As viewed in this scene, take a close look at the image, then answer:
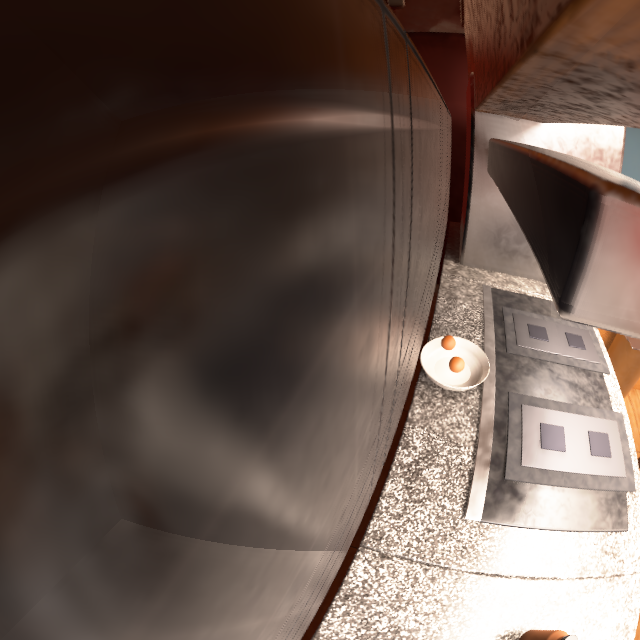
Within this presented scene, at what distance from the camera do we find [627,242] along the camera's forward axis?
6.63 inches

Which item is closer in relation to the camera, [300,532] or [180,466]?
[180,466]

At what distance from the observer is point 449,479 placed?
0.68 meters

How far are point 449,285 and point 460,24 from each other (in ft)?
7.09

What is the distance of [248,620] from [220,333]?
0.650 ft

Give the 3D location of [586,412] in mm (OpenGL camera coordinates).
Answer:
(960, -333, -713)

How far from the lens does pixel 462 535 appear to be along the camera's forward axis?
544mm

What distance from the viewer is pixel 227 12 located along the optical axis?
40 millimetres

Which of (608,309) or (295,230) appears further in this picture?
(608,309)

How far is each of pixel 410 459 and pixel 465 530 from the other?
0.879 ft

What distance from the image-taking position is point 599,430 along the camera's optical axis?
2.091 feet

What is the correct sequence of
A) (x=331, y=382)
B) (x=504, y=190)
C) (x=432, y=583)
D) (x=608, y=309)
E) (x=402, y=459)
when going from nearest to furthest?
(x=331, y=382)
(x=608, y=309)
(x=432, y=583)
(x=504, y=190)
(x=402, y=459)

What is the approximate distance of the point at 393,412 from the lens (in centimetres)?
58.8

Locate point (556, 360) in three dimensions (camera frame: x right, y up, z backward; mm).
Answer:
(974, -167, -930)

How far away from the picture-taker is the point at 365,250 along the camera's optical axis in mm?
172

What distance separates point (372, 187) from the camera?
0.537ft

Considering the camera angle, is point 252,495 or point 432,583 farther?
point 432,583

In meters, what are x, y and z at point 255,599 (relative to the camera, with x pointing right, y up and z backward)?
(-0.040, -0.172, -0.120)

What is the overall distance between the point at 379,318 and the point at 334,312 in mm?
112

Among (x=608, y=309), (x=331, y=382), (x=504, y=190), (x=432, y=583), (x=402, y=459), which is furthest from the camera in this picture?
(x=402, y=459)

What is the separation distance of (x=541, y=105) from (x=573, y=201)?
0.61 metres

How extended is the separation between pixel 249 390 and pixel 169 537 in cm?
5.3

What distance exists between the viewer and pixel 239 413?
8.5 centimetres
